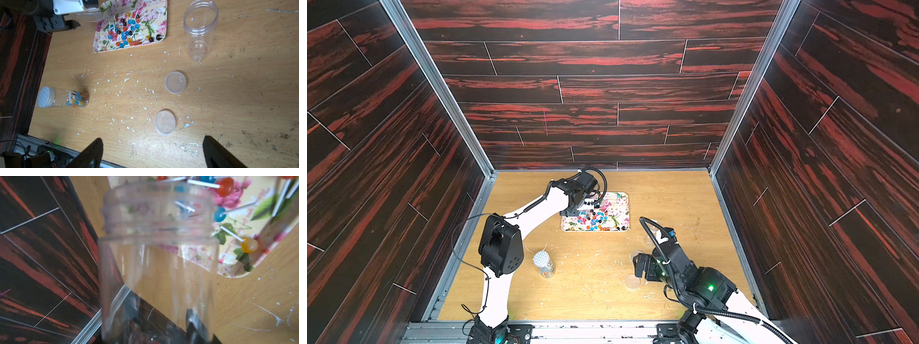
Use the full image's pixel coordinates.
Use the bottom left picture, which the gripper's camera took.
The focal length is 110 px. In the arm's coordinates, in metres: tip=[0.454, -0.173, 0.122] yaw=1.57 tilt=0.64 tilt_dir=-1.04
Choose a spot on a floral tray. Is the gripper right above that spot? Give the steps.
Floral tray: at (259, 209)
Going straight down, the gripper lands at: (195, 242)
Error right in the picture: about 0.046 m
Error up in the picture: about 0.058 m
Picture right, in the arm's axes = (cos(yaw), sin(yaw)) = (cos(1.57), sin(1.57)) = (0.001, 1.000)
Picture up, in the arm's axes = (-sin(yaw), cos(yaw)) = (-1.000, 0.001)
Move = error right * picture right + error up * picture up = 0.046 * (0.001, 1.000) + 0.058 * (-1.000, 0.001) = (-0.058, 0.046) m
Goal = tip + move = (0.454, -0.173) + (-0.058, 0.046) = (0.396, -0.127) m
Length of the move = sqrt((-0.058)^2 + 0.046^2) = 0.074 m
Lined up (within 0.02 m)? 0.074 >= 0.02, so no
